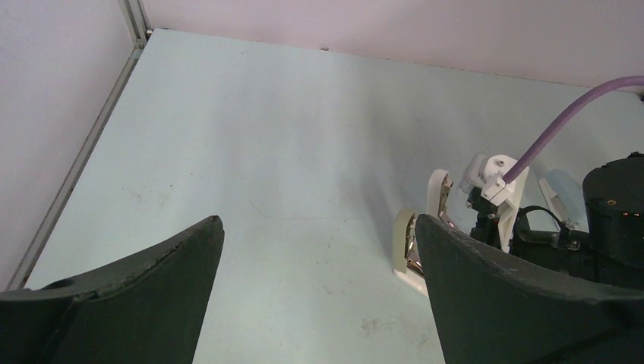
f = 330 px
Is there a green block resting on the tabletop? No, there is no green block on the tabletop.
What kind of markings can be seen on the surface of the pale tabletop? Small dark specks and scuffs
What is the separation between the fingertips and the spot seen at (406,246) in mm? 254
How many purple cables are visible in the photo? One
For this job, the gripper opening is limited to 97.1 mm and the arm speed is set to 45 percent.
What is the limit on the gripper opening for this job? 97.1 mm
